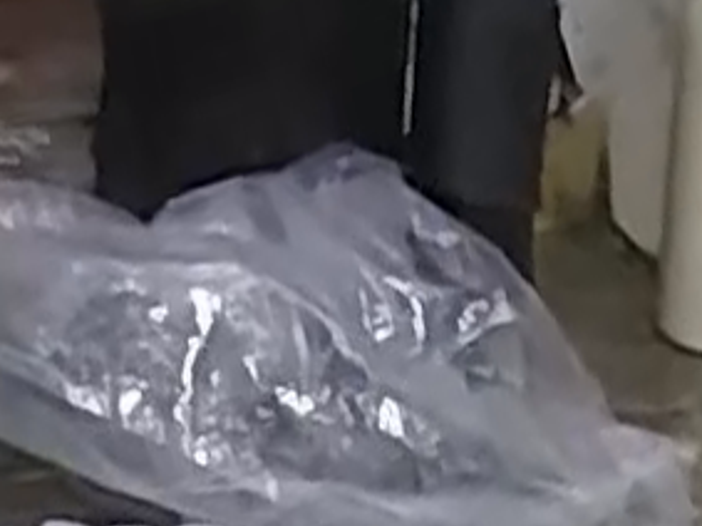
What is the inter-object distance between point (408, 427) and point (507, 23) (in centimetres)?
21.7

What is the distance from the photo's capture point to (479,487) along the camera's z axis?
64.1 cm

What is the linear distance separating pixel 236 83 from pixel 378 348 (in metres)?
0.168

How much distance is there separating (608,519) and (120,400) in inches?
7.22

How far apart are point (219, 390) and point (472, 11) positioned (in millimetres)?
212

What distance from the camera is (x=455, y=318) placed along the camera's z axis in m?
0.704

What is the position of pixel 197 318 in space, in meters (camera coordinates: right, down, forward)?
(-0.054, 0.020, 0.633)

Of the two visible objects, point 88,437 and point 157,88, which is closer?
point 88,437

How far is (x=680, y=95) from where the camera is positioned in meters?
0.820

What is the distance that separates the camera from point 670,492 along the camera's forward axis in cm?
68.5

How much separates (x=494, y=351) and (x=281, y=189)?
4.85 inches

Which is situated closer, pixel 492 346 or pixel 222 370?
pixel 222 370

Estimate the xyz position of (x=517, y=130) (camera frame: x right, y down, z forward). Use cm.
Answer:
(7.5, -6.0, 79.6)

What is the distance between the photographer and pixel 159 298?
2.127 feet

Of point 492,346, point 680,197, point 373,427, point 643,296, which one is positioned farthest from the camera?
point 643,296

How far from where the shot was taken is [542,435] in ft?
2.223

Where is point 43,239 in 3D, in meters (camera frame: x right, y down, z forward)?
(-0.116, -0.009, 0.687)

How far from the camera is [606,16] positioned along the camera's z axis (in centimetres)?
95.2

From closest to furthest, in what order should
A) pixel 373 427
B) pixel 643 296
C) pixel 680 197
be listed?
1. pixel 373 427
2. pixel 680 197
3. pixel 643 296

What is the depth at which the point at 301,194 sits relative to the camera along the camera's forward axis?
765 mm

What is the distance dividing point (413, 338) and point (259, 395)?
0.297 ft

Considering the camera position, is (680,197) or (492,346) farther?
(680,197)

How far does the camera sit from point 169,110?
2.582 ft
